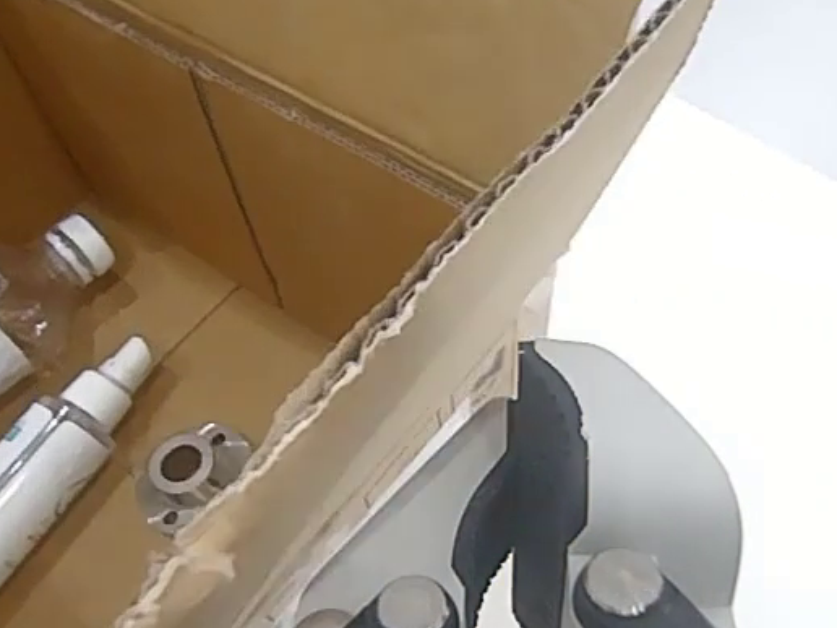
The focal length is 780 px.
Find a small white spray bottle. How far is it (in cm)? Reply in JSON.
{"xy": [18, 489], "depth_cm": 33.1}
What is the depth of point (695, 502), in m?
0.097
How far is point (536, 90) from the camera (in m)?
0.221
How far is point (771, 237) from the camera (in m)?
0.444
